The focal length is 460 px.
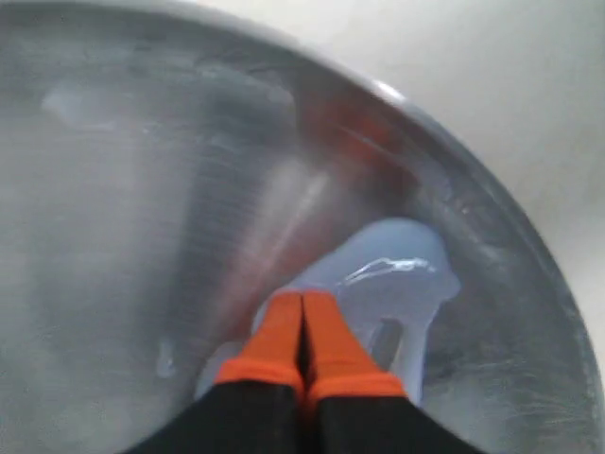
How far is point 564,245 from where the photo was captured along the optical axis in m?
0.135

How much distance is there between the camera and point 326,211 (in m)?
0.120

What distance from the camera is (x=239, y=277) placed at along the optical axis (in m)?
0.120

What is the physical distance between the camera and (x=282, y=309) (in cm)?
10.3

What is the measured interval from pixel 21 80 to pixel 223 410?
0.084m

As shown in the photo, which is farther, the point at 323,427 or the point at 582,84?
the point at 582,84

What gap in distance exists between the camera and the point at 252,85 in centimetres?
11.2

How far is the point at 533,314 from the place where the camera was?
0.426 ft

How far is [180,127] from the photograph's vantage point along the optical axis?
0.113 metres

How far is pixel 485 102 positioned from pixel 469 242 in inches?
1.49

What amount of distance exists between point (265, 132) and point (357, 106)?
0.024m

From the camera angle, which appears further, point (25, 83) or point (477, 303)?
point (477, 303)

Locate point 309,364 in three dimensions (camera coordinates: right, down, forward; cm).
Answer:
(0.2, 3.2, 9.4)

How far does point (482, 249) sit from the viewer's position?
12.6 centimetres

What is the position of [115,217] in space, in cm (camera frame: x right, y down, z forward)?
(-4.5, 0.3, 11.4)

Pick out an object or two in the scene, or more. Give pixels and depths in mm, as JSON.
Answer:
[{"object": "smudged plate", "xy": [114, 237], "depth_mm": 114}]

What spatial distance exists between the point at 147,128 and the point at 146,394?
0.068m

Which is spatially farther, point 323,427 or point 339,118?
point 339,118
